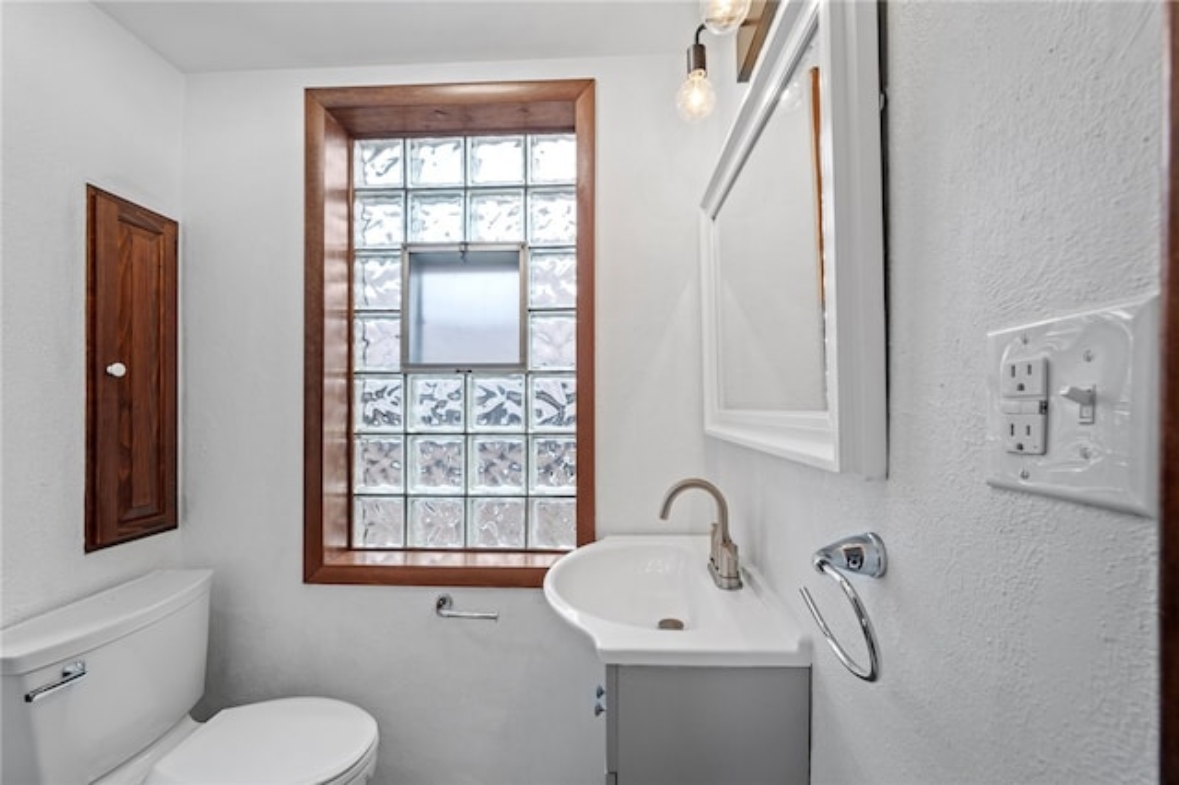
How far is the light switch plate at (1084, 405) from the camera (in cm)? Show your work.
Edge pixels: (1149, 295), (1148, 517)
Real size ≈ 13.0 cm
Apparent size = sqrt((1149 - 1148)^2 + (517 - 295)^2) = 222 px
Focal length ≈ 500 px
Depth = focal length * real size / apparent size = 500 * 13.0 / 222 = 29.3 cm
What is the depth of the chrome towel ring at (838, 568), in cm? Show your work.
Edge pixels: (869, 531), (859, 679)
Real size ≈ 16.9 cm
Apparent size = sqrt((869 - 859)^2 + (679 - 531)^2) = 148 px
Depth = focal length * real size / apparent size = 500 * 16.9 / 148 = 57.1 cm
